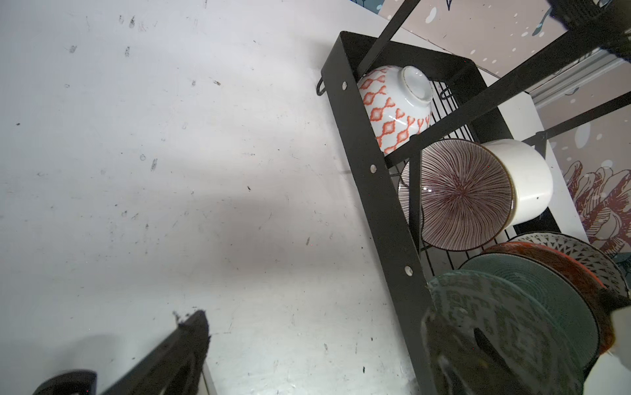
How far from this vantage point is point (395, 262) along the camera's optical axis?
203 millimetres

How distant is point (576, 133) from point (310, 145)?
2.531ft

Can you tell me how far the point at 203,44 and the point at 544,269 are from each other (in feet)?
1.364

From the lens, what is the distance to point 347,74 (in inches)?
9.25

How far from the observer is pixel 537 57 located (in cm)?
11.3

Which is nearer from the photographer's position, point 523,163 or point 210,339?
point 210,339

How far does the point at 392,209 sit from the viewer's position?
0.200 meters

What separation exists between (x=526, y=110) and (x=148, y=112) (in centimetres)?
81.5

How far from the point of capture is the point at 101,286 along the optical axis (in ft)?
0.529

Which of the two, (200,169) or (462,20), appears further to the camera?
(462,20)

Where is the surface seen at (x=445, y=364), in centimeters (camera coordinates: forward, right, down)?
(7.9, 4.7, 5.7)

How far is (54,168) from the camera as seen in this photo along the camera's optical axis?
0.171 meters

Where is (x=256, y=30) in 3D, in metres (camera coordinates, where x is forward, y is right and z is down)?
(0.296, -0.078, -0.203)

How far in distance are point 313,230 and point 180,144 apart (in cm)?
15.3

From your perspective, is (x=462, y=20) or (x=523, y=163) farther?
(x=462, y=20)

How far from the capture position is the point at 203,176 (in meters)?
0.212

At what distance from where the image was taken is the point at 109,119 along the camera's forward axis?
0.196 meters
